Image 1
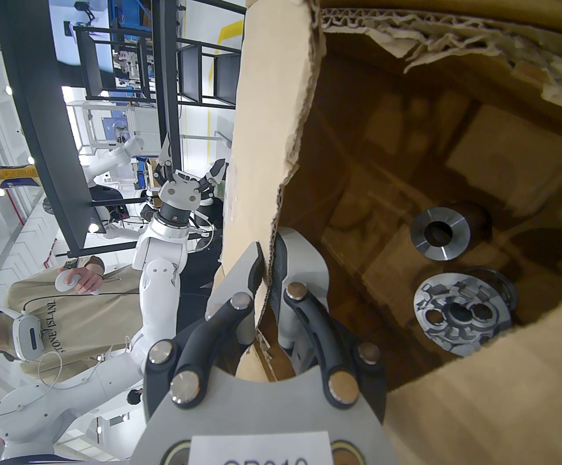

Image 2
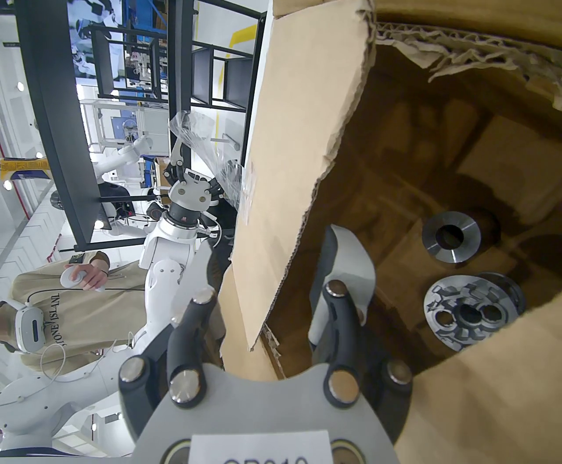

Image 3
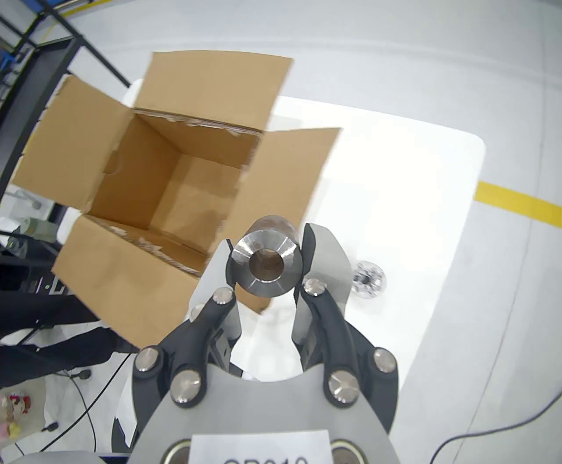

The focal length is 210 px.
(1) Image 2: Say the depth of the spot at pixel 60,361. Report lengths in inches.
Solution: 24.2 inches.
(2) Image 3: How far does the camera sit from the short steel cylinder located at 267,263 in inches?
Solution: 4.5 inches.
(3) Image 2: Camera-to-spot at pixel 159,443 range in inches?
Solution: 1.8 inches.
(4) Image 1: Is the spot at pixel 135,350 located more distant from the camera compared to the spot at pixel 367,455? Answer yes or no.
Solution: Yes.
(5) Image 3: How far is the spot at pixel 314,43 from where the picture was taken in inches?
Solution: 53.2 inches.
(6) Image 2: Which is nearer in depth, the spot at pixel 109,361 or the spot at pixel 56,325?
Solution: The spot at pixel 109,361.
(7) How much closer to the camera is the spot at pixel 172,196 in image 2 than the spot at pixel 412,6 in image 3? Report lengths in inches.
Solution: 34.0 inches.
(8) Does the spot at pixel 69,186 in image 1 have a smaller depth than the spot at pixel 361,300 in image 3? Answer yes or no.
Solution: No.
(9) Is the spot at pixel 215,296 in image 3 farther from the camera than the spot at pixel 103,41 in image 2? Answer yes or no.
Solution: No.
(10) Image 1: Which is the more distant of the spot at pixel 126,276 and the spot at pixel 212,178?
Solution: The spot at pixel 126,276.
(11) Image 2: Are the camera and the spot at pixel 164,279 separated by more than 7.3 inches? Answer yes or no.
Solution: Yes.
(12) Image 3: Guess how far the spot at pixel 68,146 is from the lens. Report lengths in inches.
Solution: 14.3 inches.
